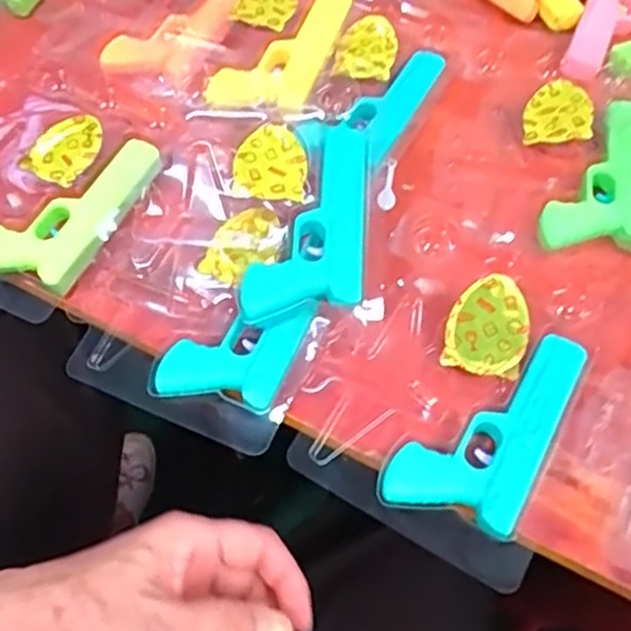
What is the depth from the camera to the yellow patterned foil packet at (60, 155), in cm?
42.0
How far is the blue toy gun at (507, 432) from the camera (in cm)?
33.8
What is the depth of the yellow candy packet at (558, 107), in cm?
42.5
